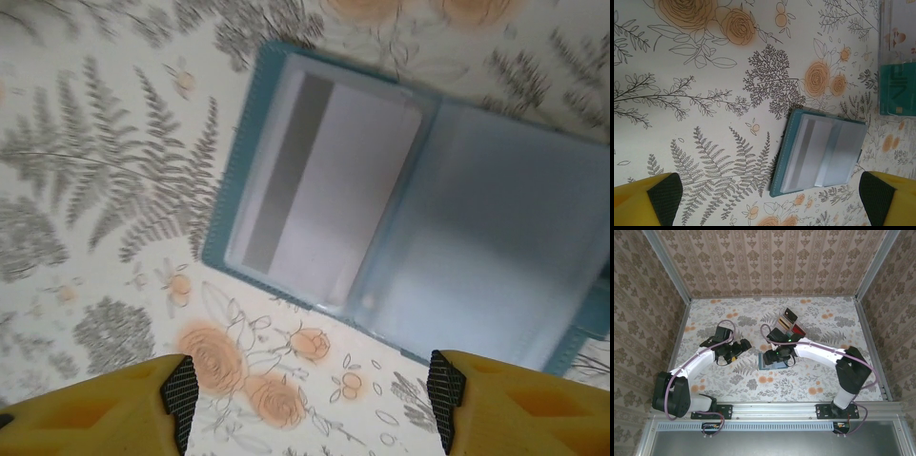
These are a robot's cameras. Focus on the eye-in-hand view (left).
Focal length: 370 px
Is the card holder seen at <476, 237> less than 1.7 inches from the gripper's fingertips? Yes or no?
No.
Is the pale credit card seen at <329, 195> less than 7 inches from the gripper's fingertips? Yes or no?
Yes.
